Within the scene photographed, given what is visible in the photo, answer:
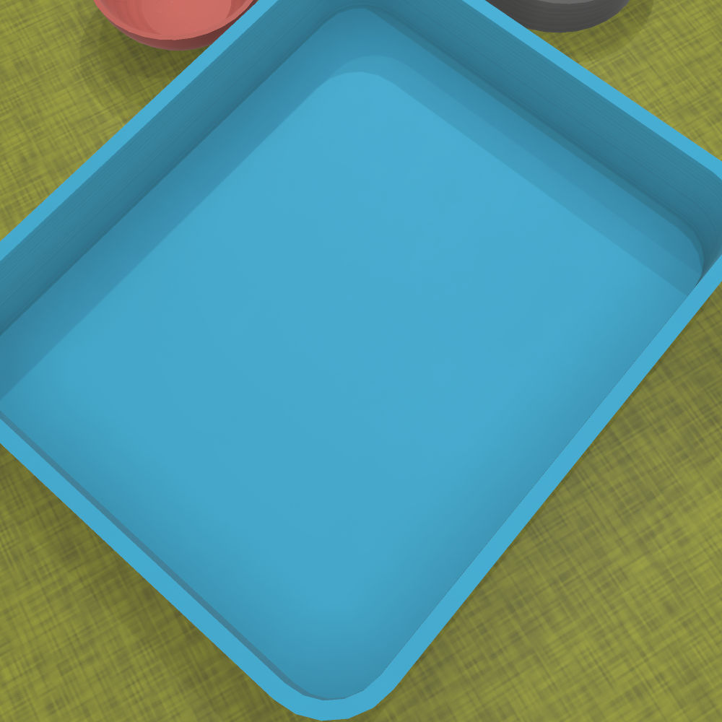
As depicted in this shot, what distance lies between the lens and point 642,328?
0.474 meters

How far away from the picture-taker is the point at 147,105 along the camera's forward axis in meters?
0.461

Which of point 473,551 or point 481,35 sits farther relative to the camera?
point 481,35

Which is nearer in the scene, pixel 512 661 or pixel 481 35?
pixel 512 661

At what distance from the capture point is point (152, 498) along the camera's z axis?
44.9 centimetres

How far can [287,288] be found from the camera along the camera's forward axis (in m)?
0.483

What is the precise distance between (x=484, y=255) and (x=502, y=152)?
61mm

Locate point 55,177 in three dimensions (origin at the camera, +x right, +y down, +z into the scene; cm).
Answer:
(-16.2, -9.8, 50.7)

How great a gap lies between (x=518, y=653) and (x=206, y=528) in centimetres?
15.3

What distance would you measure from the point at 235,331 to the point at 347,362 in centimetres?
5.8

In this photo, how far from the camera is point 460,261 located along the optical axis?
48.6 cm

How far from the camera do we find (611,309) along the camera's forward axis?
0.477m

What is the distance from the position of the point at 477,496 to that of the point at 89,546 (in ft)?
0.599

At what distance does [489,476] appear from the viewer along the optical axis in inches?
17.75

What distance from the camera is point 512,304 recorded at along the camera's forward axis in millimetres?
479

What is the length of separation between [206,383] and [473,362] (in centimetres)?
13.2

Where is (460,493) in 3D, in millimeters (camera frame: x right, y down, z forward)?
(47, 62, 449)

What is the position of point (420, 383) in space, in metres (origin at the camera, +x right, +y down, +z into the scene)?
(0.029, 0.011, 0.466)

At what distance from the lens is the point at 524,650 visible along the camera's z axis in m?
0.429

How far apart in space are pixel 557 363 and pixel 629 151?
11.3 cm
